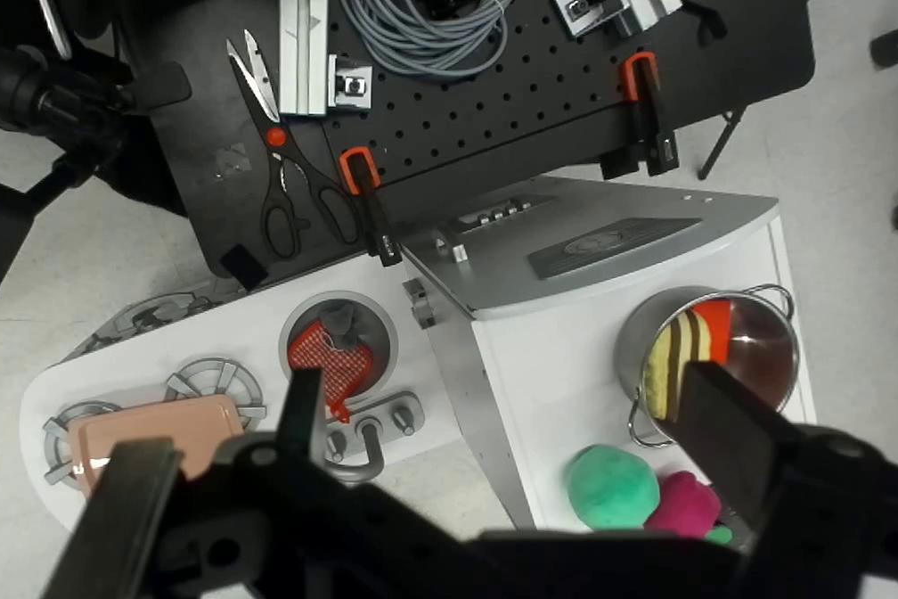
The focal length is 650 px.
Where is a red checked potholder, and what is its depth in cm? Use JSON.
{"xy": [346, 366], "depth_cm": 92.8}
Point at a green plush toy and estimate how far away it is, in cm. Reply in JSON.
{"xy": [611, 480], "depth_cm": 50.8}
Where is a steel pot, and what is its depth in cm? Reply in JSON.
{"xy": [765, 344], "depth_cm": 51.0}
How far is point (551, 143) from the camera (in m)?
0.612
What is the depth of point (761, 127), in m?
1.399
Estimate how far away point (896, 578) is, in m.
0.117
